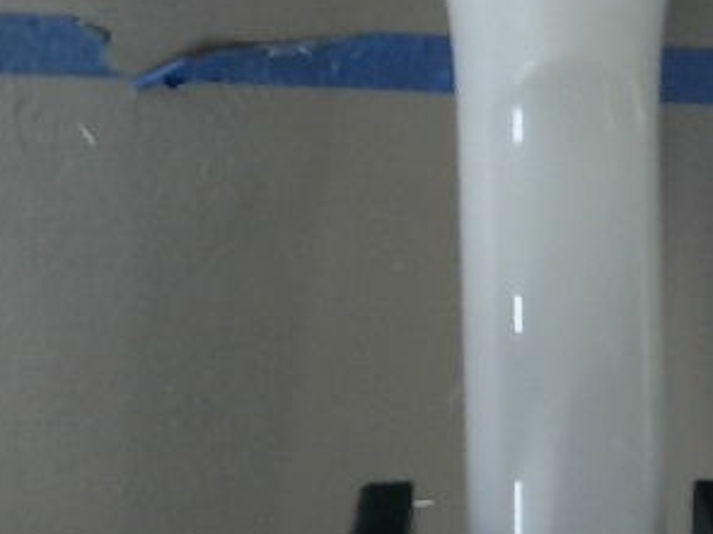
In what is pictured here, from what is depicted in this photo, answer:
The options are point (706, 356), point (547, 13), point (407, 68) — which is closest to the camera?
point (547, 13)

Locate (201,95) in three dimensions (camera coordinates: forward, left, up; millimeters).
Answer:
(183, 25, 28)

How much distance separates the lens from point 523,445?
0.127 meters

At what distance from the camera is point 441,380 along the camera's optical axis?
210 millimetres

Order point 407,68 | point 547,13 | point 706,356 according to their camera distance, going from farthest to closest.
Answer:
point 706,356 > point 407,68 > point 547,13

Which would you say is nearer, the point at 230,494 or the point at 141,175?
the point at 141,175

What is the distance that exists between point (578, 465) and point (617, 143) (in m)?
0.036

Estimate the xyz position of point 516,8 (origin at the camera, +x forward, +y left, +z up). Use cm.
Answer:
(11.8, -1.7, 2.8)

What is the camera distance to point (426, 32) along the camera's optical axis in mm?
177

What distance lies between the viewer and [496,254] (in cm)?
12.3

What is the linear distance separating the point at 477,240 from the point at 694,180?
0.078m

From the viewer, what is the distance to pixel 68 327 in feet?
0.671

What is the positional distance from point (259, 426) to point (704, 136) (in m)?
0.097

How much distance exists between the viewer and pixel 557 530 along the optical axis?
0.420ft

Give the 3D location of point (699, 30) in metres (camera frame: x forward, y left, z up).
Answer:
(0.175, -0.056, 0.038)

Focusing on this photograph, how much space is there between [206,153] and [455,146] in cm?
4.1

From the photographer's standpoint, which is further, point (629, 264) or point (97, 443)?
point (97, 443)

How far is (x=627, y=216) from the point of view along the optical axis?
0.403 feet

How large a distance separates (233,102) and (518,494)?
0.278 feet

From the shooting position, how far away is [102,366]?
8.21 inches

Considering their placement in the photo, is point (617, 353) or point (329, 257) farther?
point (329, 257)

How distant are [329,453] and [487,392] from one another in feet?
0.308

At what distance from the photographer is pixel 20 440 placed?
217mm
